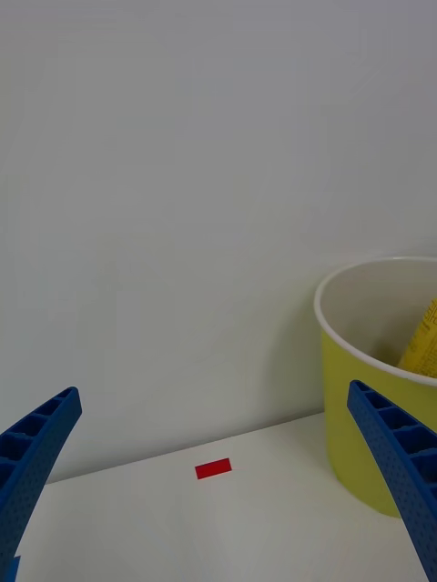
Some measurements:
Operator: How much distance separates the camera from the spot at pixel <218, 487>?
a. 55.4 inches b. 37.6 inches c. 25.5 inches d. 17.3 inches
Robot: d
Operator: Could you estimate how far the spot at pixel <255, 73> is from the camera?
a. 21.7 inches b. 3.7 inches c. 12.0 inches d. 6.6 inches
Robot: c
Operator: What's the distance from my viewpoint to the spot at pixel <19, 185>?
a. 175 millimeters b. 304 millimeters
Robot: b
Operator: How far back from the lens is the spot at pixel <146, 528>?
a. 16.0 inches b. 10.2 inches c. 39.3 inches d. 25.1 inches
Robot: a
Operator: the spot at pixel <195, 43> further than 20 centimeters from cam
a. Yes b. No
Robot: a
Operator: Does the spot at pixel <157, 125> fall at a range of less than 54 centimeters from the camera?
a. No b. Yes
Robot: b
